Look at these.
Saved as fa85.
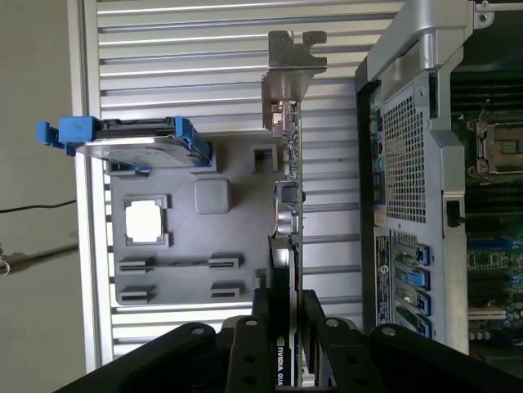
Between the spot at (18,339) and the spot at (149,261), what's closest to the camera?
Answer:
the spot at (149,261)
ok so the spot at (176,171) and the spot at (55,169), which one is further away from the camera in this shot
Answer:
the spot at (55,169)
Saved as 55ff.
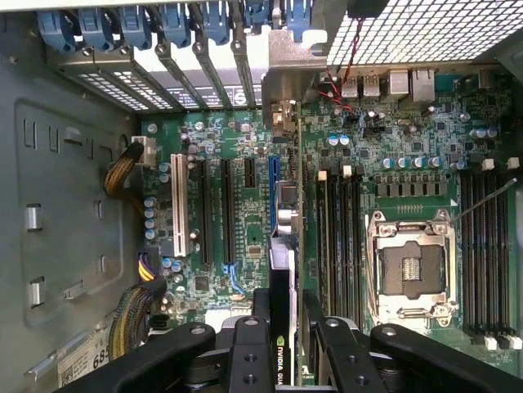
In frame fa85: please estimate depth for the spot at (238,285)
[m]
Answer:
approx. 0.392 meters
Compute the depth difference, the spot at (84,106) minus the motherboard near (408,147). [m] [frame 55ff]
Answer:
approx. -0.066 meters
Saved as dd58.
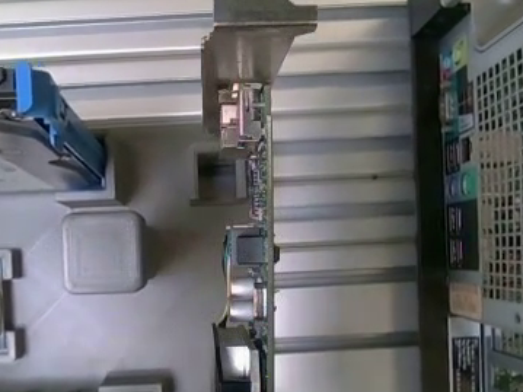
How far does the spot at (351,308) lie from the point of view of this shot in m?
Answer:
approx. 0.347 meters
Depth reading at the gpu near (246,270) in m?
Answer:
approx. 0.162 meters
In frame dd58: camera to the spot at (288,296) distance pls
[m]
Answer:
approx. 0.345 meters
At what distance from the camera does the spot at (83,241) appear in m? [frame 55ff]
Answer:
approx. 0.206 meters
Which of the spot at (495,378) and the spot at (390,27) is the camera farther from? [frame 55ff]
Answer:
the spot at (390,27)
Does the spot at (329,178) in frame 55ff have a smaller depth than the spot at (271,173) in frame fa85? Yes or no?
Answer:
yes
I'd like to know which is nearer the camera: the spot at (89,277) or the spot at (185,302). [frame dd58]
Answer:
the spot at (89,277)
